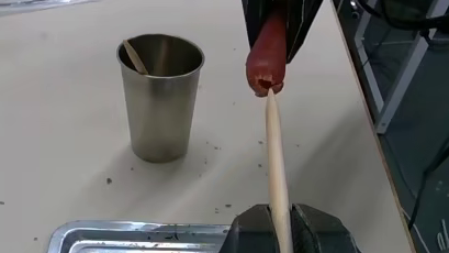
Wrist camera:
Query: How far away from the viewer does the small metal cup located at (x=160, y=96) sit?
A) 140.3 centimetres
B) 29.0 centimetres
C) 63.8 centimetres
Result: B
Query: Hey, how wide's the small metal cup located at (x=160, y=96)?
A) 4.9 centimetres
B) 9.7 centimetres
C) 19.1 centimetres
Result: A
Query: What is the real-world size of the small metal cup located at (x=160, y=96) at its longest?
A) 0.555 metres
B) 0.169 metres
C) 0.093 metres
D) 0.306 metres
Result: C
